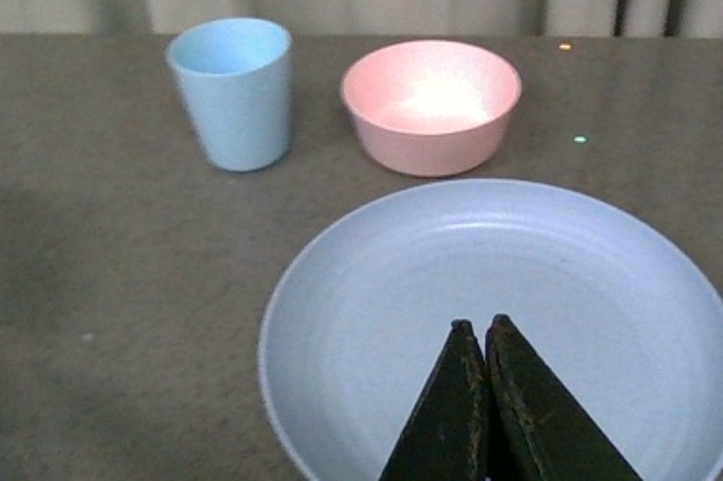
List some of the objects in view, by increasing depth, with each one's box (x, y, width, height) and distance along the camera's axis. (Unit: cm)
1. light blue cup: [166, 17, 125, 154]; 45.2 cm
2. pink bowl: [341, 40, 180, 137]; 56.3 cm

